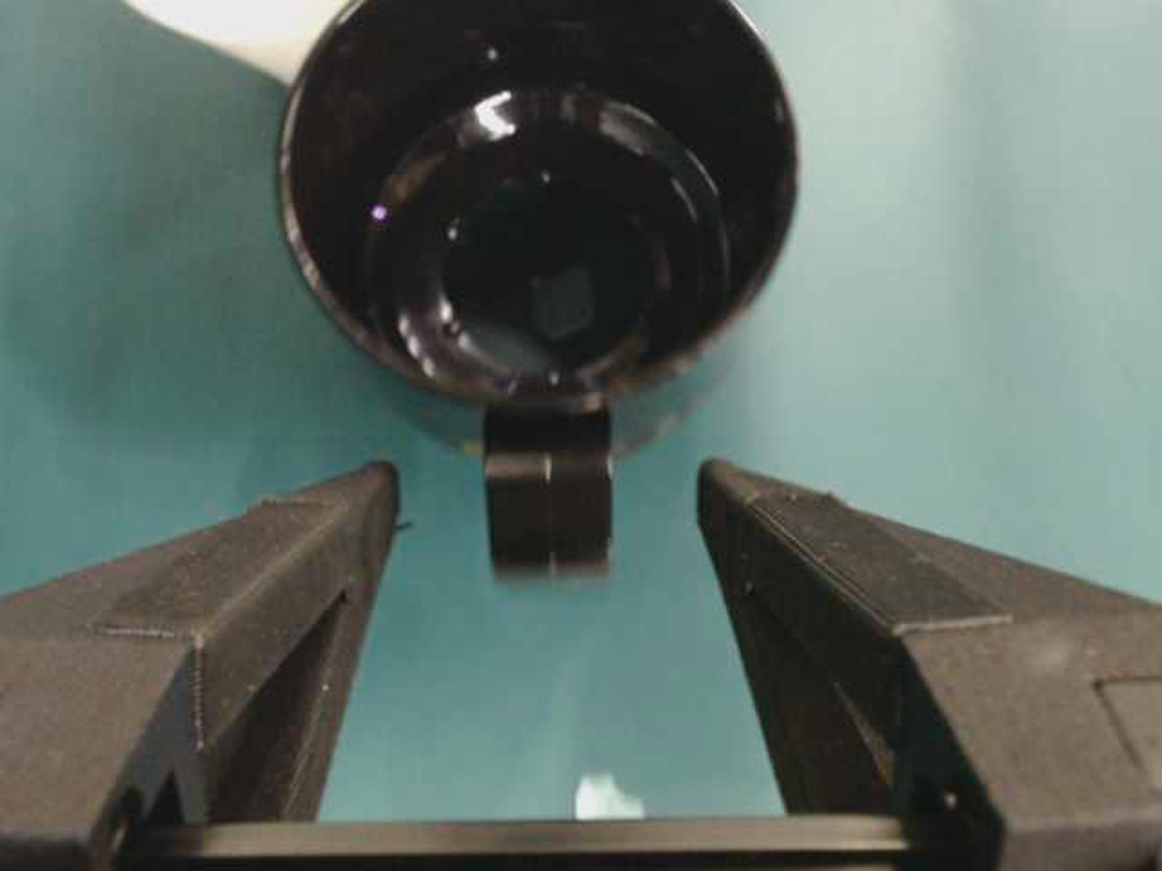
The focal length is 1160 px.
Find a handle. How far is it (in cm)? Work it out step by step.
Position in the image: (547, 507)
Edges: (547, 411), (547, 572)
Size in pixels = 572 - 411 = 161 px
Real size ≈ 2.1 cm
Depth = focal length × real size / size in pixels = 1160 × 2.1 / 161 = 15.1 cm
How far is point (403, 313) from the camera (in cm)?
19.8
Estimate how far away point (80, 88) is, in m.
0.229
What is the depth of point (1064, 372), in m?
0.211
